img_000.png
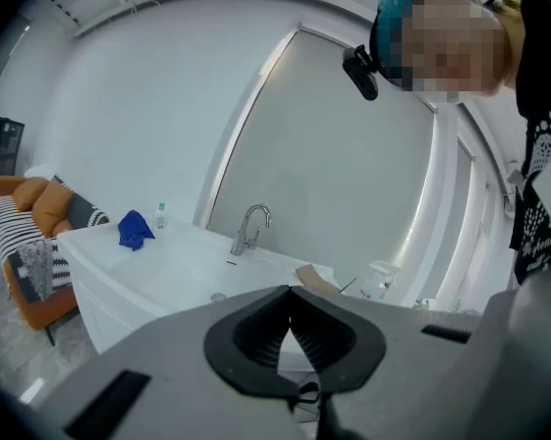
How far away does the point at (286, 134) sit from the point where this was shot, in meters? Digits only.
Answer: 0.848
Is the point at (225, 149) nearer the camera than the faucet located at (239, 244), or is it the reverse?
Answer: faucet located at (239, 244)
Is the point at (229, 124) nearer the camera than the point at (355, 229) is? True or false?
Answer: True.
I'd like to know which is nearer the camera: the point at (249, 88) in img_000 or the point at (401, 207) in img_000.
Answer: point at (249, 88) in img_000
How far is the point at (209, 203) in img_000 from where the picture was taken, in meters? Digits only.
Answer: 0.858
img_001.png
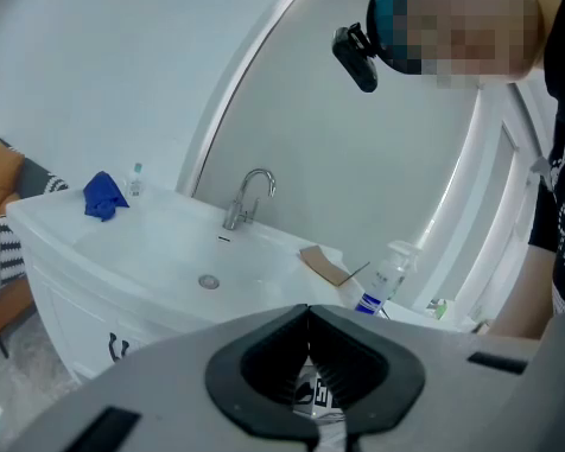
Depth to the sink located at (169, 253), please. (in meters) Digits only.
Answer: 0.497
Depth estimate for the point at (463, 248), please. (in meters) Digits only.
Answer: 1.211
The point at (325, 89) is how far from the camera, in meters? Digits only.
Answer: 0.768
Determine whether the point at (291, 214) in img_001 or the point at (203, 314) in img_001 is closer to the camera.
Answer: point at (203, 314) in img_001
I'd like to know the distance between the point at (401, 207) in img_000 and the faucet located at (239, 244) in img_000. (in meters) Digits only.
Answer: 1.253
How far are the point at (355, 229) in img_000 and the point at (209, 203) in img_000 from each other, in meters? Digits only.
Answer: 0.984
